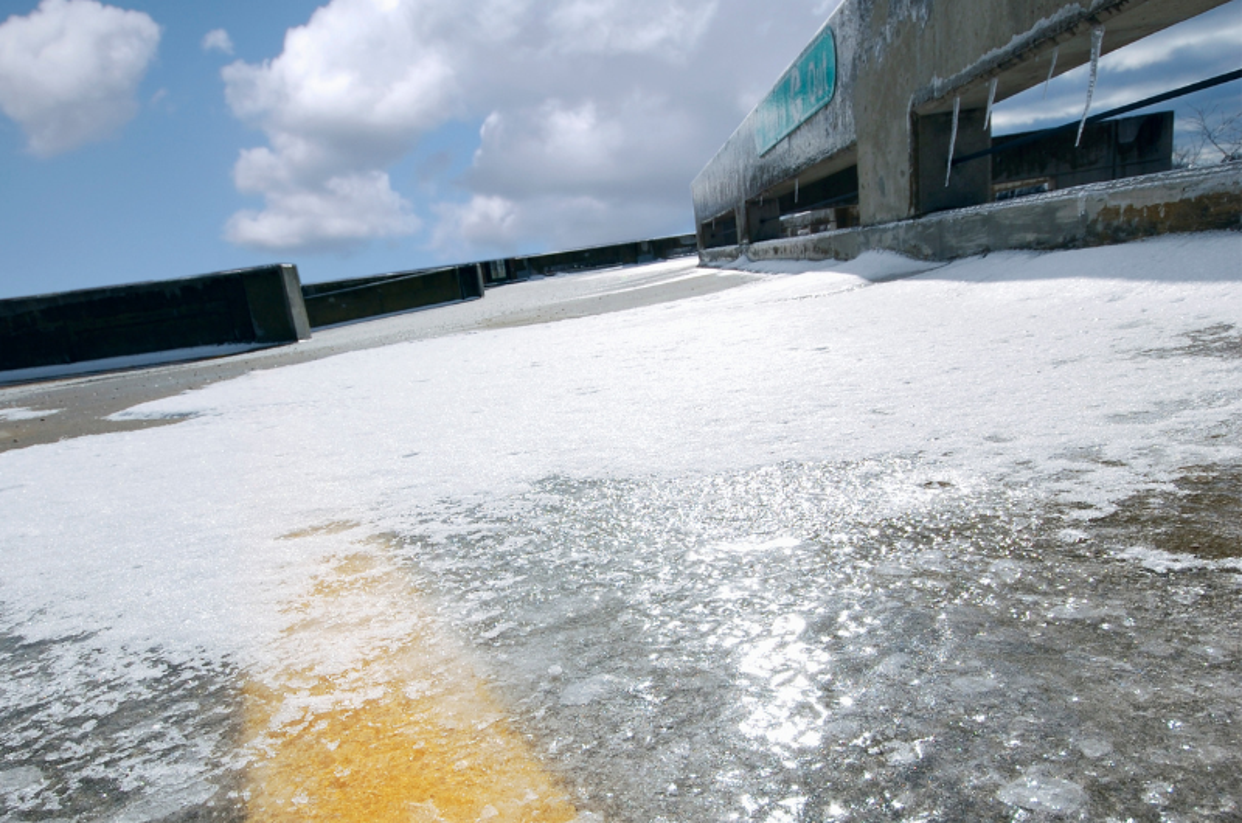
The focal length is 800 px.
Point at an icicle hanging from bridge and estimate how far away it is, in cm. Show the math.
Pixel: (1093, 78)
Endpoints: (1079, 145), (1101, 27)
Apparent size = √((1101 - 1079)² + (145 - 27)²) = 120 px
True size ≈ 31.5 cm
Distance = focal length · true size / apparent size = 800 · 31.5 / 120 = 210.0 cm
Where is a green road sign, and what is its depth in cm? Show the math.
Pixel: (798, 93)
Endpoints: (759, 156), (836, 39)
Apparent size = √((836 - 759)² + (156 - 39)²) = 140 px
True size ≈ 71.1 cm
Distance = focal length · true size / apparent size = 800 · 71.1 / 140 = 406.3 cm
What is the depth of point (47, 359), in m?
4.749
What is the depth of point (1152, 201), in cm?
192.0
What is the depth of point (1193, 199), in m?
1.844
